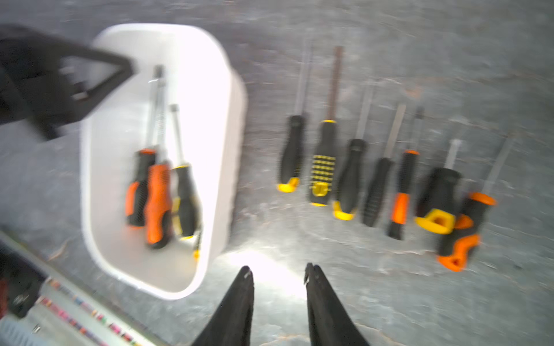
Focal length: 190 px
The spot at pixel <312, 69> sits 253 mm from the camera.
The camera is separated from the spot at pixel <419, 70> by 230 mm.
By my estimate, the spot at pixel <112, 147> is 235 mm from the camera.
The depth at the spot at pixel <322, 280> is 83 mm.
